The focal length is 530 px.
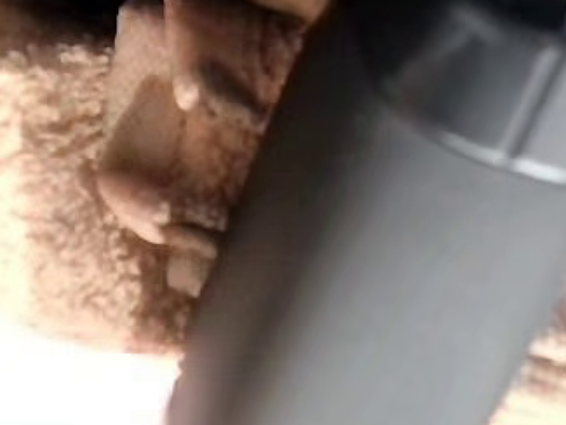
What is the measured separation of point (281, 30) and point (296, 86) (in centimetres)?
1.3

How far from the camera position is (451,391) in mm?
72

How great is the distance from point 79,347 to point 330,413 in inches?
1.61

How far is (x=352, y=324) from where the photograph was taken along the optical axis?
0.069 m

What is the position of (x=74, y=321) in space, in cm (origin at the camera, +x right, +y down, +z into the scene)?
(-3.4, 1.8, 8.4)

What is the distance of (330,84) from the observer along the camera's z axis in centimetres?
6.2

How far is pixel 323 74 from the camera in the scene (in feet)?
0.206

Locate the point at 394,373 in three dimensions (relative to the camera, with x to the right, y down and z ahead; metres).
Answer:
(0.013, 0.020, 0.071)

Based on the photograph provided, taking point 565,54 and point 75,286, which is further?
point 75,286

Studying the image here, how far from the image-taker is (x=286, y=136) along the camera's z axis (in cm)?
6.9

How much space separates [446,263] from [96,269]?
0.169 feet

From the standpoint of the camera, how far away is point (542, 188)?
6.0 cm

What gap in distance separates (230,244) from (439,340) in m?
0.030

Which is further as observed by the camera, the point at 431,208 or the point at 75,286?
the point at 75,286

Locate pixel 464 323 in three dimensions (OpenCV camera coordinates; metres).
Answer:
(0.021, 0.013, 0.068)

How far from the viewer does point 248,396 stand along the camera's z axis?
0.076 m

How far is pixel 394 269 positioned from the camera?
66 millimetres

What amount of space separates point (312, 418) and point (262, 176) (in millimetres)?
33

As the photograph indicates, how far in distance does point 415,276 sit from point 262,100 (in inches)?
1.22

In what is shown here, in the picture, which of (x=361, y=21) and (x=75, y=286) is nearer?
(x=361, y=21)

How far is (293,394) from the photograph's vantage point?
7.4 centimetres
